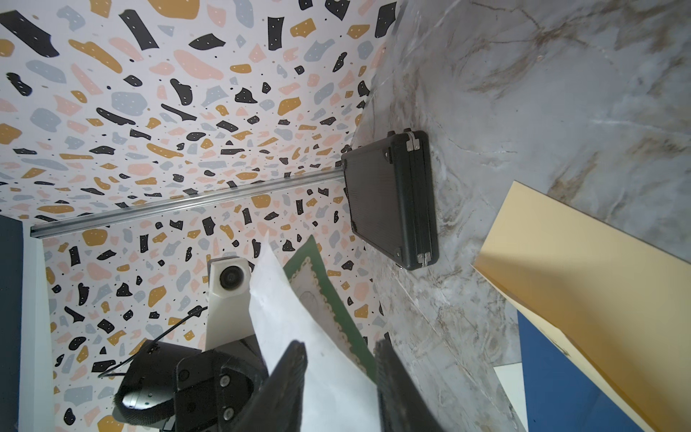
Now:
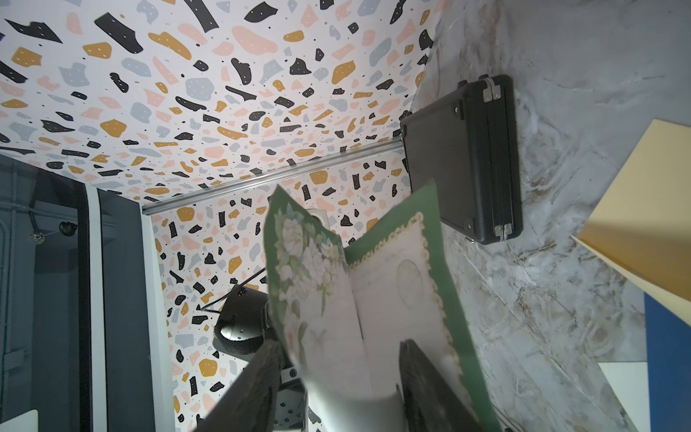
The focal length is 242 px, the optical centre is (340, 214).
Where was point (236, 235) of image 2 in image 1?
[162, 262]
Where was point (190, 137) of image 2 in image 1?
[111, 152]
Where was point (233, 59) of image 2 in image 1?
[173, 80]
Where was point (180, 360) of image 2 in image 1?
[70, 422]
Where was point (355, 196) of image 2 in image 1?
[297, 221]
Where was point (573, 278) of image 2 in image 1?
[474, 298]
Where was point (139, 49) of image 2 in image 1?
[54, 53]
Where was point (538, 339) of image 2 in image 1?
[453, 352]
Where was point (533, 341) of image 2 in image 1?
[450, 353]
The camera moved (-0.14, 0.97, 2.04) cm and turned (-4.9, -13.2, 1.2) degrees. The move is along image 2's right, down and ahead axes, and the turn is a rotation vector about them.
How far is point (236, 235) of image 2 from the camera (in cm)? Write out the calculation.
In image 1: (162, 262)
Lens distortion: small
Corrected for the turn = (162, 262) rotated by (4.9, 13.2, -1.2) degrees = (239, 239)
Disparity in y = 239 − 235 = 4 px, too small to triangulate
Depth by eye ≈ 86.7 cm
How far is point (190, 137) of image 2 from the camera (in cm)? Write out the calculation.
In image 1: (111, 152)
Lens distortion: small
Corrected for the turn = (111, 152) rotated by (4.9, 13.2, -1.2) degrees = (194, 145)
Disparity in y = 145 − 137 = 8 px, too small to triangulate
Depth by eye ≈ 59.8 cm
